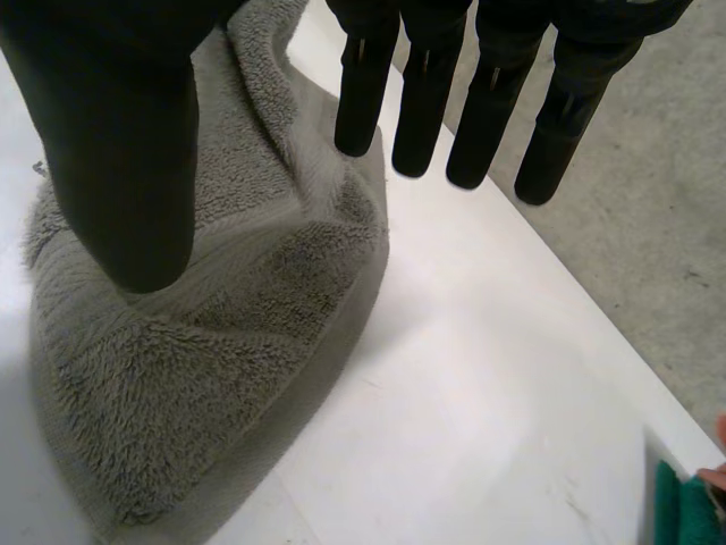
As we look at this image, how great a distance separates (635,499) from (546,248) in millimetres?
346

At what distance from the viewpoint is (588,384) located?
1.274 ft

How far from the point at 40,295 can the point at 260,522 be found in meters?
0.104

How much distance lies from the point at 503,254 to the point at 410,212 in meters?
0.141

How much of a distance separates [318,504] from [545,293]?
0.372 metres

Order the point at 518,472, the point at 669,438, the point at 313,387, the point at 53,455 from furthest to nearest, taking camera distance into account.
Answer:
the point at 669,438 → the point at 518,472 → the point at 313,387 → the point at 53,455

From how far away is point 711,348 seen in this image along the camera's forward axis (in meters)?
0.542

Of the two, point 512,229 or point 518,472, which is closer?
point 518,472

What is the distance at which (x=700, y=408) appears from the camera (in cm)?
56.2

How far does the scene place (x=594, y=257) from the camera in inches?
23.18

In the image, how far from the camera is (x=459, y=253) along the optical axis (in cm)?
37.3

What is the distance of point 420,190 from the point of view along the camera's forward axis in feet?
1.328

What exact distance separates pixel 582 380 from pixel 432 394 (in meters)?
0.212

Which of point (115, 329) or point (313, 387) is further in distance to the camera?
point (313, 387)

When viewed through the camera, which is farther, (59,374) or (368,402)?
(368,402)

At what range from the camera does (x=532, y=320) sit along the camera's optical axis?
39.0cm

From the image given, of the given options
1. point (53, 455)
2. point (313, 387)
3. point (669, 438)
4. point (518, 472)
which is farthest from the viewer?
point (669, 438)

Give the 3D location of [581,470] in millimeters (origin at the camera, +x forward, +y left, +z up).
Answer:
(291, -146, -132)

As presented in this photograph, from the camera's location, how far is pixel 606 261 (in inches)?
22.91

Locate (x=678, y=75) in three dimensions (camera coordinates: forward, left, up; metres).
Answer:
(0.501, -0.362, 0.219)

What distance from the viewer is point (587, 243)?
0.591m

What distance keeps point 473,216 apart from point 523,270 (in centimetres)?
7.6

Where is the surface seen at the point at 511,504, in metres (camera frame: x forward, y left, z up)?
(0.231, -0.079, -0.123)
